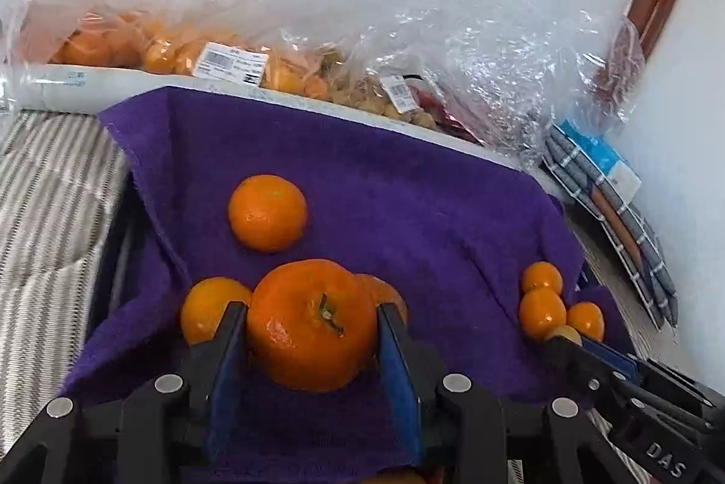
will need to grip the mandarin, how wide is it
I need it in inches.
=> 1.5
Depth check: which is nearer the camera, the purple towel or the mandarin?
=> mandarin
